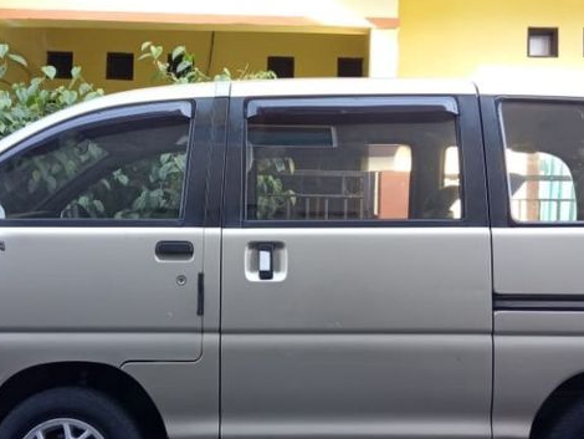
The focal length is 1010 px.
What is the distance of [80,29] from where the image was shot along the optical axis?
32.6ft

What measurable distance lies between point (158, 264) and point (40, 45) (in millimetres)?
6235

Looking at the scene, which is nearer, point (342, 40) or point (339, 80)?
point (339, 80)

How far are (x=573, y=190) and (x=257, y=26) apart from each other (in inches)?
167

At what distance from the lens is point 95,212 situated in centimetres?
485

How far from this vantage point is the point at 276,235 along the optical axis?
15.5ft

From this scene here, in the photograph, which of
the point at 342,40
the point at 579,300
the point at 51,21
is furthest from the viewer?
the point at 342,40

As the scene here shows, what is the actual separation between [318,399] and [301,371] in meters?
0.16

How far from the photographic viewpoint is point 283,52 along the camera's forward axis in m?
10.6

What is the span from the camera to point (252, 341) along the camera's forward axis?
4685 millimetres

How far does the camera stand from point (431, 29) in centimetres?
963

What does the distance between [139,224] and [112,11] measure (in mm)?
4049

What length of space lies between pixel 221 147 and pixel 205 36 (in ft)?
18.8

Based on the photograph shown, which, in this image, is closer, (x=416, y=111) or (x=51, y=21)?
(x=416, y=111)

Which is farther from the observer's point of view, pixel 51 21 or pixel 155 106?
pixel 51 21

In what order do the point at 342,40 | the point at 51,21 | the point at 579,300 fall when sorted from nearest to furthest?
the point at 579,300, the point at 51,21, the point at 342,40

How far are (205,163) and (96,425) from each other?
52.9 inches

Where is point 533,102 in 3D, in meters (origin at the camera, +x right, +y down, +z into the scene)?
(1.19, -0.58, 4.98)

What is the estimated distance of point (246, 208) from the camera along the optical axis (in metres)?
4.80

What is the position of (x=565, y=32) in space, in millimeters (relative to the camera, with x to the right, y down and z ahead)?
(2585, -1757, 9531)

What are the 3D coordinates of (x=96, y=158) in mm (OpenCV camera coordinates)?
(-959, -297, 4952)

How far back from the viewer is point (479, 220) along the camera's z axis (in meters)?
4.75

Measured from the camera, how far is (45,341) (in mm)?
4691
